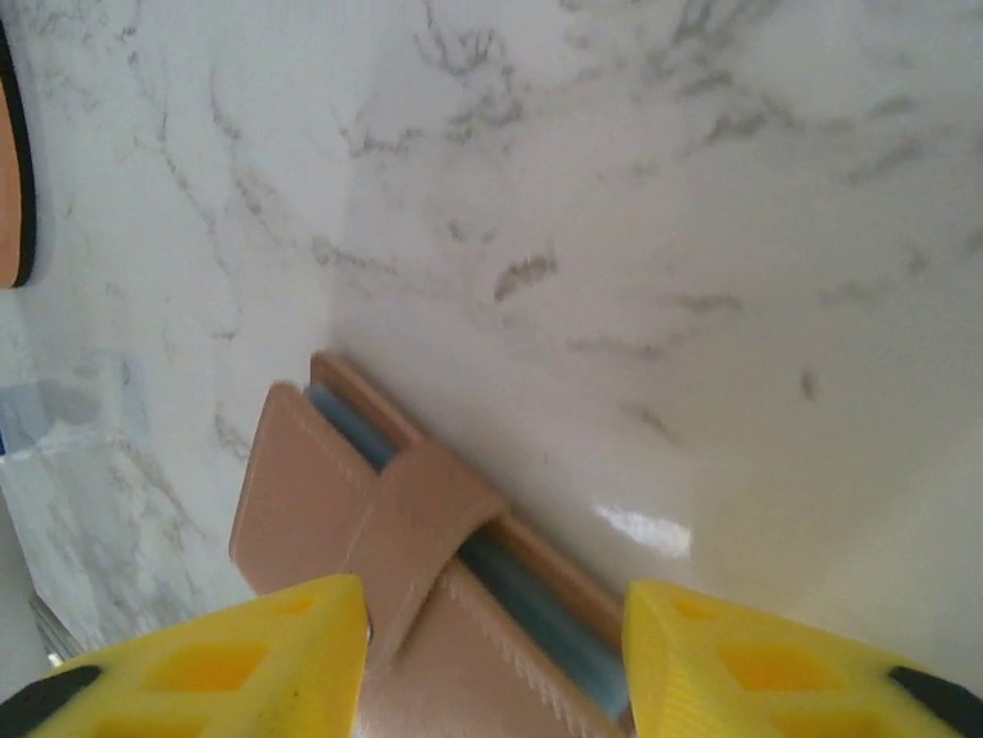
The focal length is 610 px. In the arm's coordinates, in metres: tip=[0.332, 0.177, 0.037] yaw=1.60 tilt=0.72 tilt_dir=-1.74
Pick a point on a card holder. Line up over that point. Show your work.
Card holder: at (452, 669)
Going straight down, the gripper lands at: (572, 548)
Error right in the picture ≈ -0.014 m
Error up in the picture ≈ -0.023 m
Picture right, in the arm's axes = (cos(yaw), sin(yaw)) = (cos(1.60), sin(1.60)) = (-0.029, 1.000)
Picture up, in the arm's axes = (-sin(yaw), cos(yaw)) = (-1.000, -0.029)
Move = error right × picture right + error up × picture up = -0.014 × (-0.029, 1.000) + (-0.023) × (-1.000, -0.029) = (0.023, -0.013) m
New position = tip + move = (0.332, 0.177) + (0.023, -0.013) = (0.355, 0.164) m
Distance to move = √(0.023² + (-0.013)²) = 0.026 m
Lined up to begin with (within 0.02 m)? 0.026 ≥ 0.02, so no
